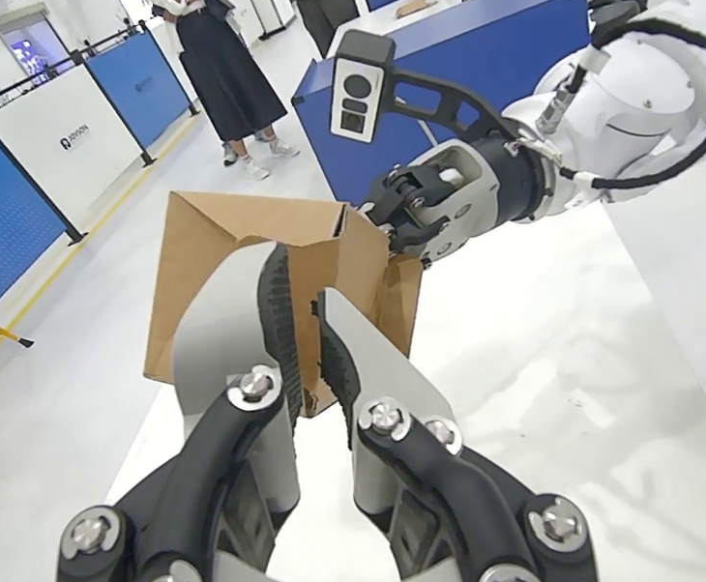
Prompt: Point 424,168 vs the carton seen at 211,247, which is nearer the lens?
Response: It's the carton seen at 211,247.

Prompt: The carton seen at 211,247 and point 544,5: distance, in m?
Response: Straight line: 0.976 metres.

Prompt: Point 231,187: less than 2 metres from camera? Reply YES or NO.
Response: NO

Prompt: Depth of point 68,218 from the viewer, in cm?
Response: Roughly 346.0 centimetres.

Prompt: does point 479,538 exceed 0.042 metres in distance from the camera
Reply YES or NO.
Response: YES

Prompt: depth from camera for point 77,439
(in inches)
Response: Around 66.2 inches.

